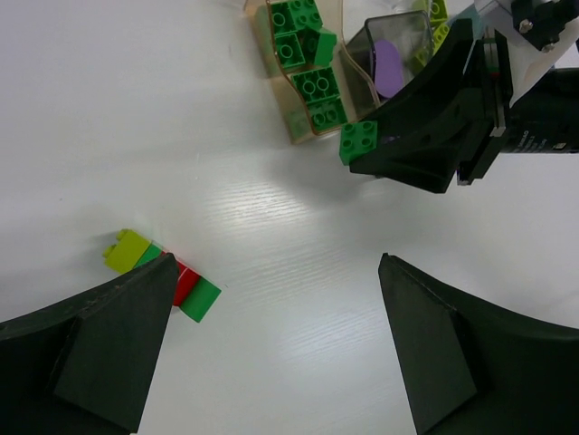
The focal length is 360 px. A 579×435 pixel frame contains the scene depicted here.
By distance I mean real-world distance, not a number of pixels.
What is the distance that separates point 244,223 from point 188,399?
17.8 cm

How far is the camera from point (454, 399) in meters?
0.083

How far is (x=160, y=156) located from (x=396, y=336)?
28.2cm

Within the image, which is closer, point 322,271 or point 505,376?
point 505,376

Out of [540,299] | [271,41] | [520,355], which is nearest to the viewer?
[520,355]

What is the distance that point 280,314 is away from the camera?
14.64 inches

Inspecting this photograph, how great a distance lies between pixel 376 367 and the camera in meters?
0.411

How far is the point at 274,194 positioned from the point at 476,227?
0.926 feet

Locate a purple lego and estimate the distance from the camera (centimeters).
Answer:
(389, 64), 38.5 centimeters

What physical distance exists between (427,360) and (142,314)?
3.51 inches

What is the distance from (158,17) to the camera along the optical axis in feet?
1.104

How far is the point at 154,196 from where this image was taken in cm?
33.2

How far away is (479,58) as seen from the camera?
215mm

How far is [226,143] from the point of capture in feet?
1.170

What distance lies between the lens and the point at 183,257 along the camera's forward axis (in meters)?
0.340

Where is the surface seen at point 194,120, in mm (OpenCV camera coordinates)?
(-96, -96, 346)

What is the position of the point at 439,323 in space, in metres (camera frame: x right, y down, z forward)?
(0.038, 0.027, 0.091)

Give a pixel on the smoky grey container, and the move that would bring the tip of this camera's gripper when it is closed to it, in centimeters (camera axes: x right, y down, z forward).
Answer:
(362,46), offset (8.1, -20.2, 22.8)

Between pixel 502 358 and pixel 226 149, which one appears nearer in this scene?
pixel 502 358
